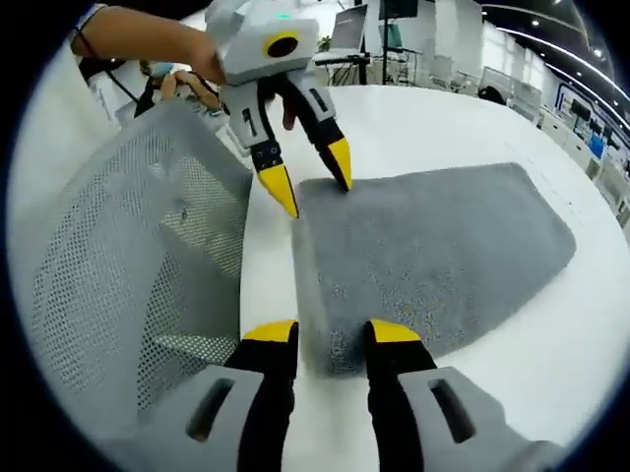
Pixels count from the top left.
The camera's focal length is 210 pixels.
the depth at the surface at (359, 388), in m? 0.109 meters
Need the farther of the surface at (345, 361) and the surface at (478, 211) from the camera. the surface at (478, 211)
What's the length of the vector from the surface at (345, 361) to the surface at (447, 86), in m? 3.729 meters
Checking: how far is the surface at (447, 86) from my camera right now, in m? 2.250 meters
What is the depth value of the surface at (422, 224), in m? 0.169 meters
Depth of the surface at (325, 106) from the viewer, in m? 0.172 meters
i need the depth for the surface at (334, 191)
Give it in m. 0.215 meters
